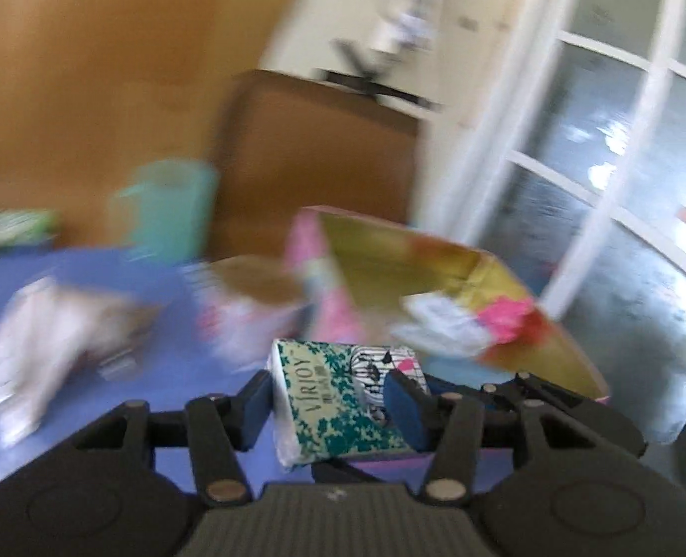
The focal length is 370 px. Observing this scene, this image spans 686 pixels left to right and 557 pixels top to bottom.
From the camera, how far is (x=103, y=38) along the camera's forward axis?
10.65 inches

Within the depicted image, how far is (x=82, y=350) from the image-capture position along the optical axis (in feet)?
0.668

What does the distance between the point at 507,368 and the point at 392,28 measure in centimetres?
46.2

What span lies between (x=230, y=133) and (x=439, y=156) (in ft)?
1.303

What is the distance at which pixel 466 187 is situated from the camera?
67.4 centimetres

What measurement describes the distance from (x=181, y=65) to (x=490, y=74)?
0.537m

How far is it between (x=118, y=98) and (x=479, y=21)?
0.583 m

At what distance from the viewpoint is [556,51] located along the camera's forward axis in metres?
0.508

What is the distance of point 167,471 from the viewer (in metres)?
0.180

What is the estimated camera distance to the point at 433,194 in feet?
2.272

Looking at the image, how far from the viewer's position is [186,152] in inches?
16.12

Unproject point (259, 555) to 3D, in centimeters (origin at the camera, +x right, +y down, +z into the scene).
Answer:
(-1.2, 4.0, 4.2)

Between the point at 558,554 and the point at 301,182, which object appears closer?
the point at 558,554

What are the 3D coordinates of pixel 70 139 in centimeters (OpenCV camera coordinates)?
(-30.8, -16.3, 31.5)

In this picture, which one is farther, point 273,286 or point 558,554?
point 273,286

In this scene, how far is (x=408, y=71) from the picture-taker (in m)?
0.508

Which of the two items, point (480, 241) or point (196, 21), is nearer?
point (196, 21)
